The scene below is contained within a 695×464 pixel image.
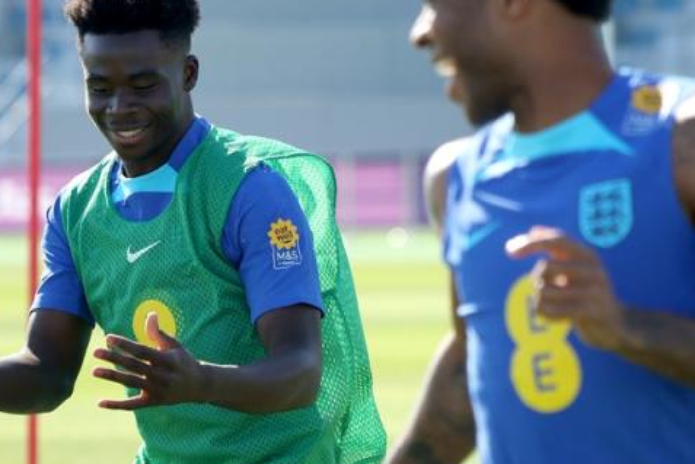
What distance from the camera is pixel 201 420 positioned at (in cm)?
1061

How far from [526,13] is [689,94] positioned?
289 mm

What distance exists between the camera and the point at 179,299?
35.1ft

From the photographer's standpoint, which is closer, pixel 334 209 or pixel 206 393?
pixel 206 393

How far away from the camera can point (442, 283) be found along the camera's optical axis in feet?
233

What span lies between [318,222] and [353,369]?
1.19 ft

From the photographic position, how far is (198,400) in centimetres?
963

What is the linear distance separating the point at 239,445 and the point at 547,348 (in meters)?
3.06

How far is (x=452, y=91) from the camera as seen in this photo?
7.81m

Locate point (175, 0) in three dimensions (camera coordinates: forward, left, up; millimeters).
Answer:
(11032, 394, 529)

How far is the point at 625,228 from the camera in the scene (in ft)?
24.5

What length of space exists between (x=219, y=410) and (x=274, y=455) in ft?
0.69

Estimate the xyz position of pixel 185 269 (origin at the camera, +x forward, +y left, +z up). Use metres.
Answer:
(10.66, 0.36, -0.08)

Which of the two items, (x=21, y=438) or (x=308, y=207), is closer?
(x=308, y=207)

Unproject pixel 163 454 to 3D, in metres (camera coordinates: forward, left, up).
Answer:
(10.72, 0.41, -0.50)

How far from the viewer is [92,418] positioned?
3696cm

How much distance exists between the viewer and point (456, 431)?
27.4ft

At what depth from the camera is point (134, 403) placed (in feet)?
31.8

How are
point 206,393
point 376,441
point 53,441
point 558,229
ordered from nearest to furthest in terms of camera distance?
point 558,229, point 206,393, point 376,441, point 53,441

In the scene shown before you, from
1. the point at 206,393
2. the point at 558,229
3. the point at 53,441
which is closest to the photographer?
the point at 558,229

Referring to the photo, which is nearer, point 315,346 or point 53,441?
point 315,346

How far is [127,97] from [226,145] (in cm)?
26

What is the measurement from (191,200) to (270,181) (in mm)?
181
